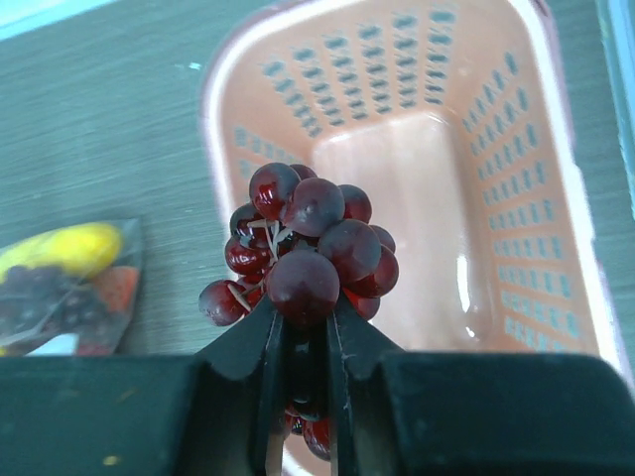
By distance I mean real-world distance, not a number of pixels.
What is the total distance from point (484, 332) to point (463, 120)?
0.629 ft

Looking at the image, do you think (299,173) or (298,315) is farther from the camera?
(299,173)

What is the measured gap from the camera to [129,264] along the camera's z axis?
1.433ft

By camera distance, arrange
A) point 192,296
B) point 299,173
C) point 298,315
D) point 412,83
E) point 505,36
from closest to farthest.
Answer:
1. point 298,315
2. point 299,173
3. point 505,36
4. point 412,83
5. point 192,296

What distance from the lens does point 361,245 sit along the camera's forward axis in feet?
0.421

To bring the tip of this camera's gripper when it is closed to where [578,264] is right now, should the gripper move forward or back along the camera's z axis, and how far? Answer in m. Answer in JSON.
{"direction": "forward", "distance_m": 0.050}

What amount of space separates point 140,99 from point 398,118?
29.7 cm

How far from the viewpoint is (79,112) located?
0.471 meters

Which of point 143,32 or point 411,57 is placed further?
point 143,32

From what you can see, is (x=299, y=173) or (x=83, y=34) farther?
(x=83, y=34)

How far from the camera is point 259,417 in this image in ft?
0.201

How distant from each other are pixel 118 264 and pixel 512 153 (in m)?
0.385

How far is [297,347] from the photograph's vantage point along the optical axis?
110 mm

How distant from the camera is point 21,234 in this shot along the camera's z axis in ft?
1.613

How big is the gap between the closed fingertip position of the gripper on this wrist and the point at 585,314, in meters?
0.155

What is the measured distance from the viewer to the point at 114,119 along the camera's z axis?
459 millimetres

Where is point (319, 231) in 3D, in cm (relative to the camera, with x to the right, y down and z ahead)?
(0.3, -0.4, 13.4)

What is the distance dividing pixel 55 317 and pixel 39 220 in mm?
226

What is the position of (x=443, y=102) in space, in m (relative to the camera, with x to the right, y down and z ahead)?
(0.116, -0.125, 0.345)

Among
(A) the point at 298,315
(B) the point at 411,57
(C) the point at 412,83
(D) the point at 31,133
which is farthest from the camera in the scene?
(D) the point at 31,133

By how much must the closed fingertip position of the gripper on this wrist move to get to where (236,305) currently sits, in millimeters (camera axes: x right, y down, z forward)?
(-27, 7, 3)

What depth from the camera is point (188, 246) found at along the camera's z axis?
43.5 cm

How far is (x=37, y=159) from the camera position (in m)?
0.486

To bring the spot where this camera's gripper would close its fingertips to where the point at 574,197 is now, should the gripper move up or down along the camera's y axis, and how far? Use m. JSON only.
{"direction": "up", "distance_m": 0.041}

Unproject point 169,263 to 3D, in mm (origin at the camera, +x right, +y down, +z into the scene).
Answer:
(-162, 24, 441)

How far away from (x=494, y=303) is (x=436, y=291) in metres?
0.052

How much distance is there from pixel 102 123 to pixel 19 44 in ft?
0.551
